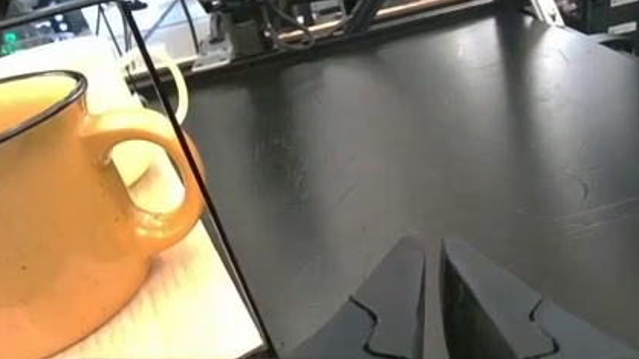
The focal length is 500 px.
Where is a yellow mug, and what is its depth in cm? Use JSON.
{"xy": [26, 240], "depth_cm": 18.8}
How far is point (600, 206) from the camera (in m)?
0.296
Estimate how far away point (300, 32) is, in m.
0.681
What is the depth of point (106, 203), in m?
0.218
